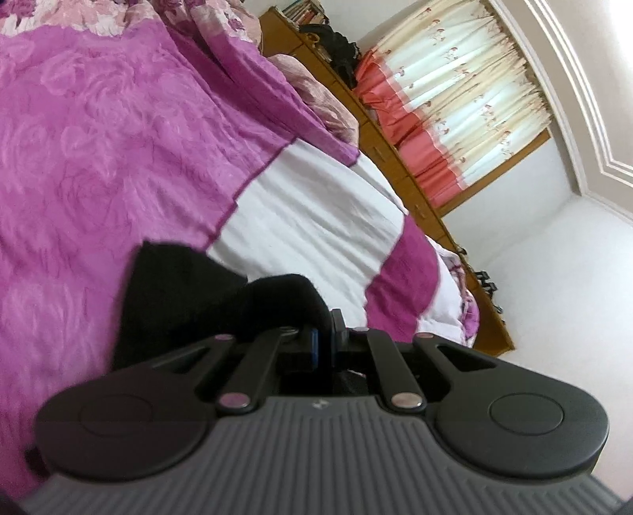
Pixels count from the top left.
The z-distance from the camera to point [202, 241] is 0.295m.
Between point [546, 304] and point [544, 351], the object deeper in the scene is point [546, 304].
Measured from the camera, point [213, 280] is 0.272m away.
In this image, the depth of point [207, 114] is roughly 0.443m.
Ranking point [276, 107] and point [419, 404] by depth, the farther comes out as point [276, 107].
In the real scene, point [544, 351] and point [419, 404] are separated by 2.475m, point to point.
